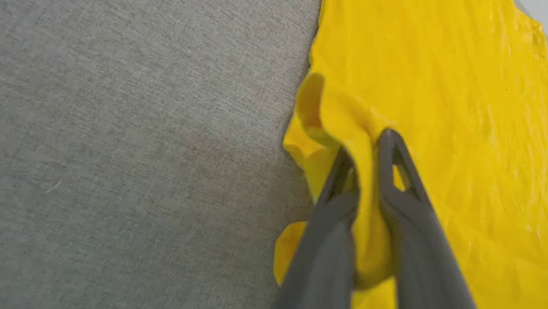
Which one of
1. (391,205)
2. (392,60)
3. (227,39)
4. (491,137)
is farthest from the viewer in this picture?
(491,137)

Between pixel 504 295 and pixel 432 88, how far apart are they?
0.153 meters

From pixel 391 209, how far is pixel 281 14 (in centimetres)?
15.1

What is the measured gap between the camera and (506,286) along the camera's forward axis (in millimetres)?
249

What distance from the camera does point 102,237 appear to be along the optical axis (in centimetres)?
15.7

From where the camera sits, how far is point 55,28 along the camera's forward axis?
0.500 feet

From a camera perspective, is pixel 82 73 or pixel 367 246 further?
pixel 82 73

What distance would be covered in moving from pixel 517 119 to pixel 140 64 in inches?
12.18

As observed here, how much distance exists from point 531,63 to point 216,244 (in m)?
0.382

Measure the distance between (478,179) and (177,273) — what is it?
0.207m

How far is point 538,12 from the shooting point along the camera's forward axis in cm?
111.9

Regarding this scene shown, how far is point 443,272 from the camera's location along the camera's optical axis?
0.205 feet

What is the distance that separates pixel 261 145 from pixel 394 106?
3.63 inches

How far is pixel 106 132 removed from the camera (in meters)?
0.158

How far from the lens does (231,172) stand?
0.180 m

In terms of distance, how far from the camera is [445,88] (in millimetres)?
258

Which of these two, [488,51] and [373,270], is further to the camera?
[488,51]

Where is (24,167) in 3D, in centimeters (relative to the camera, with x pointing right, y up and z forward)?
(-8.2, -0.4, 14.7)

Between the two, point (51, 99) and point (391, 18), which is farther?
point (391, 18)

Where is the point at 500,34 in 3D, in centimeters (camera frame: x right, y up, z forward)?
(22.1, 11.8, 33.5)

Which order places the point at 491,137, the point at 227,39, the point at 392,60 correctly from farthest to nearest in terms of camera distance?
1. the point at 491,137
2. the point at 392,60
3. the point at 227,39

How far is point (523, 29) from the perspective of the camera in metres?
0.381

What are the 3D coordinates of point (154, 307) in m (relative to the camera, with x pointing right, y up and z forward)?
(-0.044, -0.058, 0.166)
